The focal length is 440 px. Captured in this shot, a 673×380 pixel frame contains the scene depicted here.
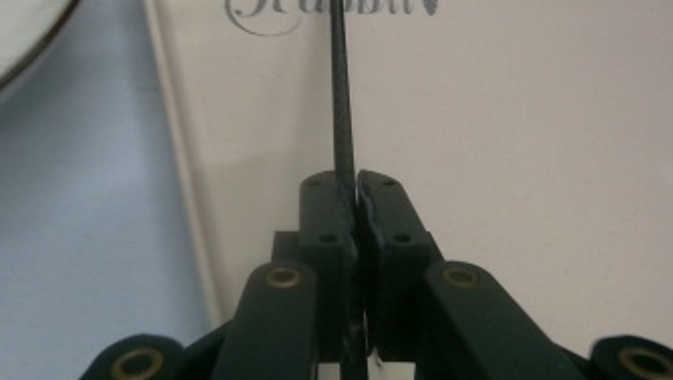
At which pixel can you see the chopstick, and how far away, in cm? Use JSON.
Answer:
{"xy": [338, 61], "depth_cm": 15.5}

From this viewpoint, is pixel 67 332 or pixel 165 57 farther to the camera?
pixel 165 57

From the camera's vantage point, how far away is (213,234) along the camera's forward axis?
12.3cm

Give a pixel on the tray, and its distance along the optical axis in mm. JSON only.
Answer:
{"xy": [531, 141], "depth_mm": 188}

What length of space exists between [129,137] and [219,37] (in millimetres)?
50

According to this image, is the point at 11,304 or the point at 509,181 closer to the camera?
the point at 11,304

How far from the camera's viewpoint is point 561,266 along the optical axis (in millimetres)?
168

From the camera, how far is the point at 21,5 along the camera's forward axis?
11.9 cm

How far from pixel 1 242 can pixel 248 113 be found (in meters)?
0.078

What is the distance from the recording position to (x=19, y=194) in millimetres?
110

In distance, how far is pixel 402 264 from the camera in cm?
7.7

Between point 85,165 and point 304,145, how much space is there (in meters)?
0.067

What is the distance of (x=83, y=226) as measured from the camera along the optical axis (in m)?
0.113

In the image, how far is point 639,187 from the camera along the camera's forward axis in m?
0.202

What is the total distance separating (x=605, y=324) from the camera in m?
0.165

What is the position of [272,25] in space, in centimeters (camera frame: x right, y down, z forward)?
(-2.5, -6.2, 16.2)

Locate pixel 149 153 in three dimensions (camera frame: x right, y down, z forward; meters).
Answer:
(-0.057, -0.011, 0.128)

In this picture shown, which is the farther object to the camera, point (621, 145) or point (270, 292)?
point (621, 145)

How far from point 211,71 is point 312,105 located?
36 millimetres
